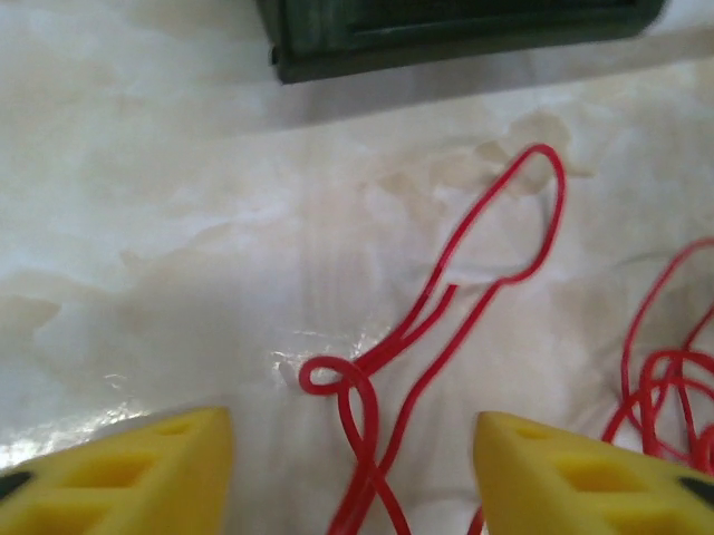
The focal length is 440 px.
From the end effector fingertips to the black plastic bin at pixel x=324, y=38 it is eighty-three millimetres.
